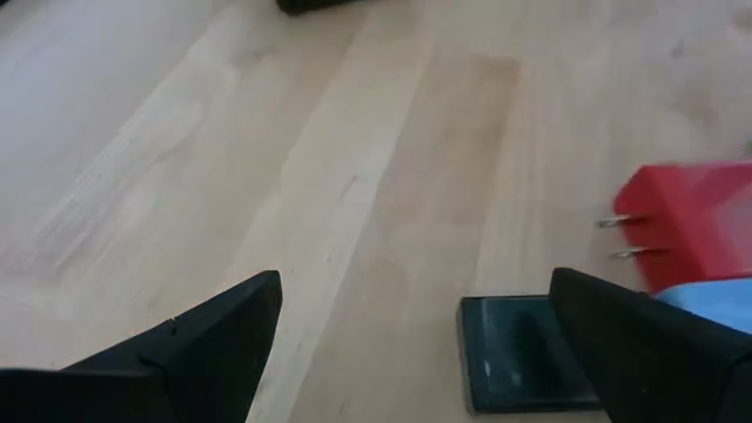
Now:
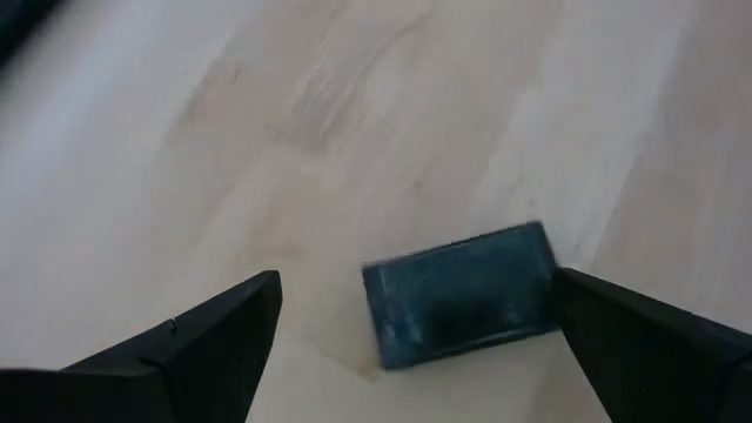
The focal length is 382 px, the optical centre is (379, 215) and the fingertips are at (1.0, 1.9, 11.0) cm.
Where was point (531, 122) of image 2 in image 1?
[271, 224]
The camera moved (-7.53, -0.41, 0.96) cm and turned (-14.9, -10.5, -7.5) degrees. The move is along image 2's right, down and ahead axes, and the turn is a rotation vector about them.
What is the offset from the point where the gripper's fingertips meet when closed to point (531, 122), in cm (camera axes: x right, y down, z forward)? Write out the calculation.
In image 1: (271, 224)
Lens distortion: small
With the camera's turn undone = (271, 224) rotated by (14.9, 10.5, 7.5) degrees = (348, 115)
Shift in x = 348 - 531 = -183 px
Pixels from centre = 348 - 379 = -31 px
Depth = (focal length * move right - pixels from centre * move ahead) / shift = (382 * (-7.53) - (-31) * 0.96) / (-183) = (-2876.46 - (-29.76)) / (-183) = -2846.7 / (-183) = 15.6 cm
Right of the camera = (x - centre x) * depth / focal length = (531 - 379) * 15.6 / 382 = 6.2 cm
Down from the camera = (y - centre y) * depth / focal length = (122 - 215) * 15.6 / 382 = -3.8 cm
From the fingertips = (right, down, depth) - fingertips = (6.2, -3.8, 15.6) - (1.0, 1.9, 11.0) = (5.2, -5.7, 4.6) cm
Between the fingers? no
